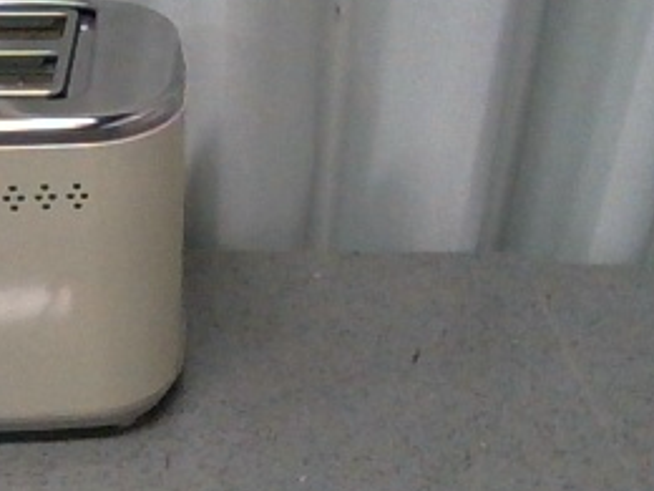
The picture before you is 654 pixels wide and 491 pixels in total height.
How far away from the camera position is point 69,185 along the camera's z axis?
1.346 ft

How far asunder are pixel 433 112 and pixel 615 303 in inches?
6.36

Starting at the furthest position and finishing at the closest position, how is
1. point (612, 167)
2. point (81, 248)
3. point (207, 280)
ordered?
point (612, 167)
point (207, 280)
point (81, 248)

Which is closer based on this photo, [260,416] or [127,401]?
[127,401]

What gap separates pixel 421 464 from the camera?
1.681 feet

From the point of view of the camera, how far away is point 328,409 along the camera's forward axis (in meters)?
0.540

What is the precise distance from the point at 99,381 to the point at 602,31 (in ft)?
1.263

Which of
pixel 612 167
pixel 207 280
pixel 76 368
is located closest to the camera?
pixel 76 368

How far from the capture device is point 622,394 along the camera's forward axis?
578mm

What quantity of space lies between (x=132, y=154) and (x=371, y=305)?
252 mm

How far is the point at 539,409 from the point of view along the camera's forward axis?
0.560 m

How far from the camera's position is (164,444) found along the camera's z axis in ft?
1.650

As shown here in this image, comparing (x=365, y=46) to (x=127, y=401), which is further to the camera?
(x=365, y=46)

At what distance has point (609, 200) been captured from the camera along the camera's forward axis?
2.260ft

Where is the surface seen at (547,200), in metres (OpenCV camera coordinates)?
(0.146, -0.031, 0.717)

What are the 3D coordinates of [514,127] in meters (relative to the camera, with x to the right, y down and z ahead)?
(0.117, -0.076, 0.671)

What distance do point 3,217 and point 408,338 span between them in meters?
0.271

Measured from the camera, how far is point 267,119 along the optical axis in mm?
639

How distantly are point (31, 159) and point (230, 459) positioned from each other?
7.39 inches

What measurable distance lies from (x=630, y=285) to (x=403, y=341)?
16.6cm

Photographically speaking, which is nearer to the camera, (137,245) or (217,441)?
(137,245)

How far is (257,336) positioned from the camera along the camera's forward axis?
23.16 inches

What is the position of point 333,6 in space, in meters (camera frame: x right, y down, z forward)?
(0.003, -0.151, 0.638)
